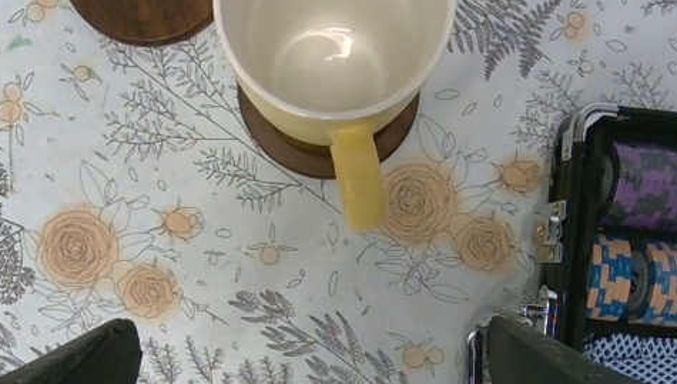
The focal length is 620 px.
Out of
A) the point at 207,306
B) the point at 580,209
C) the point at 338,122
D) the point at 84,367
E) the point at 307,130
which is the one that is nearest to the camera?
the point at 84,367

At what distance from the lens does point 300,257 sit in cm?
31.1

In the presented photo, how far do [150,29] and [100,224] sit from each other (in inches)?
3.97

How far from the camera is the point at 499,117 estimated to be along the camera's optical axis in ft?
1.056

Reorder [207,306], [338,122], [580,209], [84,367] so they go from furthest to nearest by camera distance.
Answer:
[207,306] → [580,209] → [338,122] → [84,367]

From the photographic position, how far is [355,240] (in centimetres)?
31.3

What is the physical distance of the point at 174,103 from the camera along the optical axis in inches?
12.40

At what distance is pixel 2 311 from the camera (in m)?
0.301

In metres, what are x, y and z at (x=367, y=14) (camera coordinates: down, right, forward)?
(-0.080, 0.013, 0.293)

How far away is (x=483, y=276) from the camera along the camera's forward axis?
1.030 feet

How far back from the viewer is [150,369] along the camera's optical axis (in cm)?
30.2

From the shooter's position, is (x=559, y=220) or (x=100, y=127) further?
(x=100, y=127)

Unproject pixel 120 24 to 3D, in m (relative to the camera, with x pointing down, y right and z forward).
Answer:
(-0.083, -0.109, 0.312)

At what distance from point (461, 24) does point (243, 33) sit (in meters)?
0.135

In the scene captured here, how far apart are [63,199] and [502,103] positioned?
0.749 feet

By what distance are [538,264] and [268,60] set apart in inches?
6.57

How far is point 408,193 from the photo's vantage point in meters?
0.316

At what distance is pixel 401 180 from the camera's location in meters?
0.317

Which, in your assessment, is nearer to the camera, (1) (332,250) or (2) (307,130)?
(2) (307,130)

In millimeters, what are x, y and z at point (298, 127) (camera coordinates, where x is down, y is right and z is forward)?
(-23, -15, 234)

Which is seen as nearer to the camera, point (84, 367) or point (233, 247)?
point (84, 367)

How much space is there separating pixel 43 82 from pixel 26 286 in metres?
0.104

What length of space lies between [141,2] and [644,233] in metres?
0.265
